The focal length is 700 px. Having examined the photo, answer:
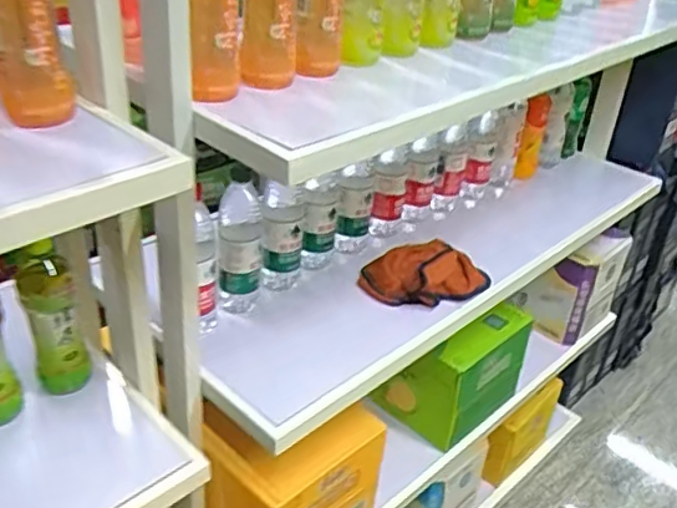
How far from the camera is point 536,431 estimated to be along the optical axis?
5.804 feet

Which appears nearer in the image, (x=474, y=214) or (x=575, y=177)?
(x=474, y=214)

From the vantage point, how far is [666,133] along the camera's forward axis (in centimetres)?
162.1

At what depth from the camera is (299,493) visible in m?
1.00

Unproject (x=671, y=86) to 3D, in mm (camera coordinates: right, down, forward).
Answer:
(735, -370, 1551)

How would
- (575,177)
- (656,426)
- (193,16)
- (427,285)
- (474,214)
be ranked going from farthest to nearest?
(656,426), (575,177), (474,214), (427,285), (193,16)

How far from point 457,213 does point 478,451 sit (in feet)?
1.77

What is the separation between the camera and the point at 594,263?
1565 mm

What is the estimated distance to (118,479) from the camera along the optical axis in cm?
87.5

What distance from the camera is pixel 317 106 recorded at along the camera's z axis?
88.3 cm

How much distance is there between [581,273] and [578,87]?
410 millimetres

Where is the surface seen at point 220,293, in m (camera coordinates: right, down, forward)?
(-0.176, 0.059, 1.041)

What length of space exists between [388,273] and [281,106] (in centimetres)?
39.2

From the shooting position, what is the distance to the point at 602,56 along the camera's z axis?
40.71 inches

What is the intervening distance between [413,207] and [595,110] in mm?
624

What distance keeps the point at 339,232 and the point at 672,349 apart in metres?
1.72

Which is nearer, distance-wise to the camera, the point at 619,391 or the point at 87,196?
the point at 87,196

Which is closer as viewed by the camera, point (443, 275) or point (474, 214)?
point (443, 275)

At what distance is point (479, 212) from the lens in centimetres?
148.6

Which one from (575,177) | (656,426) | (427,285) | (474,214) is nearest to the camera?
(427,285)

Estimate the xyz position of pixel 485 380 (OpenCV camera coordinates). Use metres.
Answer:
(0.282, 0.241, 1.338)

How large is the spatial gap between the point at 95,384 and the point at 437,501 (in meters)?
0.87

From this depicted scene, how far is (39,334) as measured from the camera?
2.776 feet
